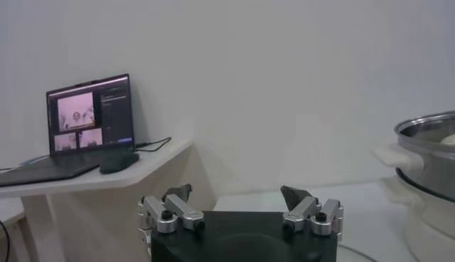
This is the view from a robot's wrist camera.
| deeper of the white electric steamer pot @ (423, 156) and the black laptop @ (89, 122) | The black laptop. |
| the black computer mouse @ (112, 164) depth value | 0.530 meters. |
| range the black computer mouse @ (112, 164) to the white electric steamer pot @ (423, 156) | 0.577 meters. |
